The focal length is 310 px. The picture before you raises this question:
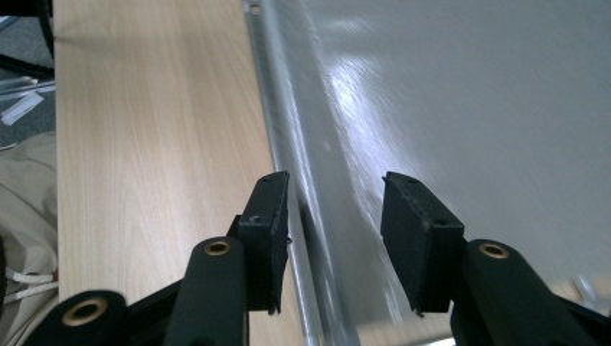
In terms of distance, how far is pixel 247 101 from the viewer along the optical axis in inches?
15.02

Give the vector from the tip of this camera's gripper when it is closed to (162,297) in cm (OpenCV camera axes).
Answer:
(-3.8, 1.9, -4.8)

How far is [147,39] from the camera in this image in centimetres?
42.6

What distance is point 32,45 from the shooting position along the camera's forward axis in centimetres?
124.9

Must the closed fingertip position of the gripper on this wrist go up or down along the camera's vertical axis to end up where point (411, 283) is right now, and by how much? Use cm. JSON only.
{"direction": "down", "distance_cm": 2.1}

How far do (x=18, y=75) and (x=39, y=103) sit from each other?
164 mm

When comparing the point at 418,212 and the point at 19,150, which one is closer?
the point at 418,212

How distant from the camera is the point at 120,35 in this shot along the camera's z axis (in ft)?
1.402

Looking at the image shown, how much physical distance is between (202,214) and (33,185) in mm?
246

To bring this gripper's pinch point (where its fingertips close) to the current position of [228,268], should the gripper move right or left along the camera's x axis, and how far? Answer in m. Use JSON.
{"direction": "left", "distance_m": 0.024}

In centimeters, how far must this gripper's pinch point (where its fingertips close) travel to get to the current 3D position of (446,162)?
22.6

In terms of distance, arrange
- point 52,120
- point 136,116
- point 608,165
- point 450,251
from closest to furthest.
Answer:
point 450,251, point 608,165, point 136,116, point 52,120

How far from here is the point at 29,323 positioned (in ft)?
1.105

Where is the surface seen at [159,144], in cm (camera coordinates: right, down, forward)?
(-16.3, -3.1, 34.9)

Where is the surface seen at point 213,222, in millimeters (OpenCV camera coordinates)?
(-90, 49, 310)

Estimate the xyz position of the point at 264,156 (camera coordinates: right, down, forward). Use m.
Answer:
(-0.045, -0.018, 0.347)

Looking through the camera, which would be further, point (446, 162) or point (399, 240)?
point (446, 162)

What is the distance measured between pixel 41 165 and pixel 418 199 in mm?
479

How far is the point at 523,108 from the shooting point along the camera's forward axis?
1.059ft

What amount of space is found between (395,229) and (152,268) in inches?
10.54

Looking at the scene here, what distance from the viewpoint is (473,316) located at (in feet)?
0.210

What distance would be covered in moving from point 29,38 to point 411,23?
1586mm

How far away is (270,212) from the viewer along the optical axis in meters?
0.078

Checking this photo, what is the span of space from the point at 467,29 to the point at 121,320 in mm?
422

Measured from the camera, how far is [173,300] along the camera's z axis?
2.55 inches

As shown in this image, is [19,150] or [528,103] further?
[19,150]

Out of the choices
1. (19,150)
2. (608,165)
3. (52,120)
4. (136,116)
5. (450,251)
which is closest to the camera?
(450,251)
